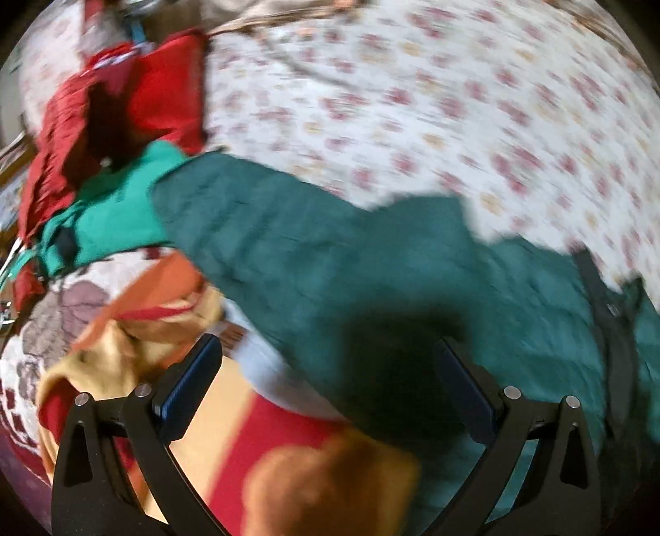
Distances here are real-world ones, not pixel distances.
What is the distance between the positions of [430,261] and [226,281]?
180 millimetres

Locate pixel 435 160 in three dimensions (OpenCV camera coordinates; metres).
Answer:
(0.136, -0.138, 0.278)

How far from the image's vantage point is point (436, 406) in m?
0.123

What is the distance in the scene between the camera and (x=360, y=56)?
27.3cm

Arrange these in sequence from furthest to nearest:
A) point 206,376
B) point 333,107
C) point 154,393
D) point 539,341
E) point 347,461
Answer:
1. point 333,107
2. point 539,341
3. point 347,461
4. point 206,376
5. point 154,393

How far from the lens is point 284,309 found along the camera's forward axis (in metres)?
0.205

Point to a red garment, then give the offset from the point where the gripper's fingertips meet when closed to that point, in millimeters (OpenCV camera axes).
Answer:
(157,91), offset (-286, -337, 146)

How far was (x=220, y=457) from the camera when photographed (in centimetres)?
14.7

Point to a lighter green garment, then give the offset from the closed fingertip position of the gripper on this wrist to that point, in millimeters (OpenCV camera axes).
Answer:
(116,210), offset (-256, -107, 94)

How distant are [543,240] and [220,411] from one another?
0.401 m

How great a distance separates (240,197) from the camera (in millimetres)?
254

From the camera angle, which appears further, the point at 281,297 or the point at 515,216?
the point at 515,216

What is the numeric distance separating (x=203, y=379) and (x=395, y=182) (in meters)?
0.293

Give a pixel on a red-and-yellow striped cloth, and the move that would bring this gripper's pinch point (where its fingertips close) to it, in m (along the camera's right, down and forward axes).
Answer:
[264, 437], offset (-0.049, 0.097, 0.035)

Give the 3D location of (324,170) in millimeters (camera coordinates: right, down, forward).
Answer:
(-3, -133, 322)

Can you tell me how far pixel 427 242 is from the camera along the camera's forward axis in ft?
0.508

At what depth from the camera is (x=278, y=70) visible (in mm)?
327

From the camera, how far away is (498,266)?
202 millimetres

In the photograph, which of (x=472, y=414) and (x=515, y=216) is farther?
(x=515, y=216)

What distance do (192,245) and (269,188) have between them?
0.330ft
